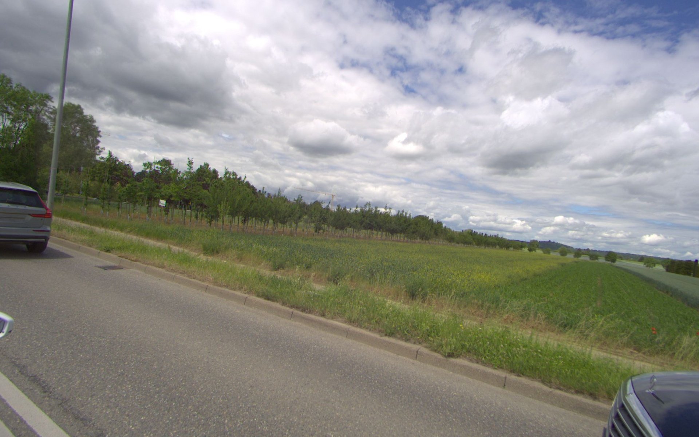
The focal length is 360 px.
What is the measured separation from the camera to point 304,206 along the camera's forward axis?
53482 millimetres

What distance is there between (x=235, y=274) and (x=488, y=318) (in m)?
7.70

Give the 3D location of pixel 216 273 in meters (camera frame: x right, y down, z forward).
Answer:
(-2.70, 0.87, 7.20)

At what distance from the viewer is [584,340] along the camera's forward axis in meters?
9.98

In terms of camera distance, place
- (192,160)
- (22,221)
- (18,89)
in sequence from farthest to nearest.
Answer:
1. (18,89)
2. (192,160)
3. (22,221)

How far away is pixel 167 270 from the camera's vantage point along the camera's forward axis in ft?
24.0

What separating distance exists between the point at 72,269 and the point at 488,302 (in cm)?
1128

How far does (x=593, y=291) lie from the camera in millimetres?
21958

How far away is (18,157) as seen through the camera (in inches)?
1511

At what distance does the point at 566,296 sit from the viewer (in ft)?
57.4

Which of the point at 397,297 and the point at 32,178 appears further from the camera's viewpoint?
the point at 32,178

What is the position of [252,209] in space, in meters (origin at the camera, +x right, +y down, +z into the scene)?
(-9.62, -1.78, 35.10)

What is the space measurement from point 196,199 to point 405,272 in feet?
108

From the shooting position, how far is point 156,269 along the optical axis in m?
7.36

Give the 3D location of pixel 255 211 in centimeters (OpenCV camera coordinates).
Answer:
(-1000, -173, 3737)

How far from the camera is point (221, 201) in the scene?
33.2 m

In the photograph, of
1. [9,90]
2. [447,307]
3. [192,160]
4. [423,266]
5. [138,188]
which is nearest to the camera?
[447,307]

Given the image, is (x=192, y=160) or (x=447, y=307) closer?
(x=447, y=307)

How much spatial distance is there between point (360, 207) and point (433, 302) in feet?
167

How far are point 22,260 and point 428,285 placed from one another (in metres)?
10.8

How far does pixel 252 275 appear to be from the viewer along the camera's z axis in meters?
7.48

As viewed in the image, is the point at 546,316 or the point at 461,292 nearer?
the point at 546,316

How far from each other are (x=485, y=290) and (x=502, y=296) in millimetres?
2113
